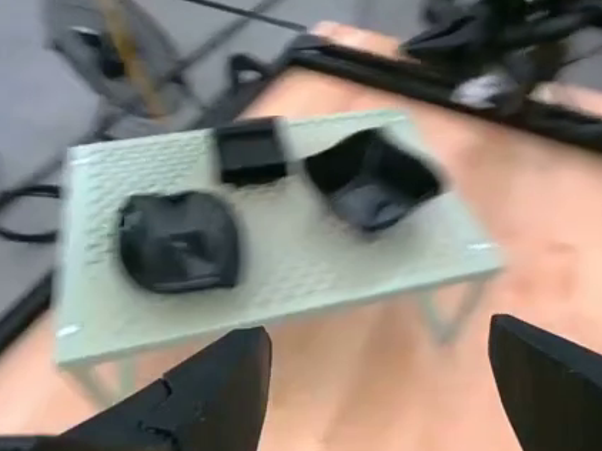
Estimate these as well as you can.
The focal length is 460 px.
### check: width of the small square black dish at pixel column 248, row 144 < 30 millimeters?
no

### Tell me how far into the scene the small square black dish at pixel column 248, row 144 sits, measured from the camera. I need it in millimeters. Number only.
383

